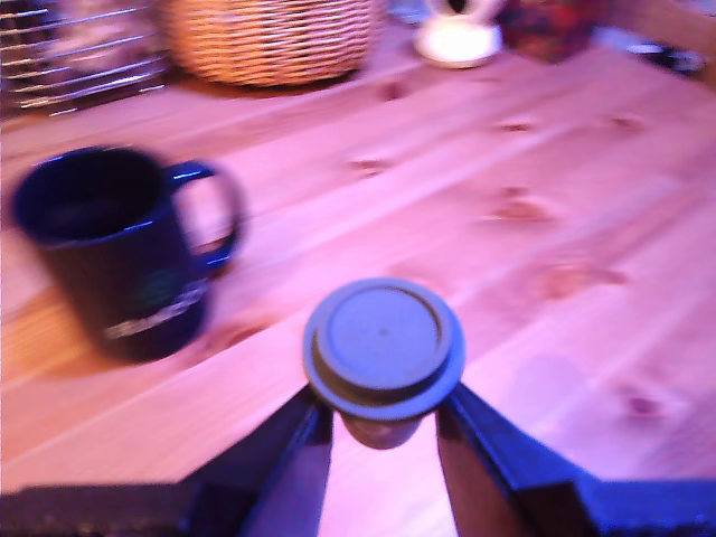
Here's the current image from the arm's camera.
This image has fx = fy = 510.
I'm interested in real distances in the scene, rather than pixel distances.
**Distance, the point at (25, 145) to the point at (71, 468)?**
About 31.9 cm

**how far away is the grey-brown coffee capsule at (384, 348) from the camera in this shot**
About 10.2 cm

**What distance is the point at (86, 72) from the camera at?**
About 47.0 cm

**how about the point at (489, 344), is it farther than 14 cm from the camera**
Yes

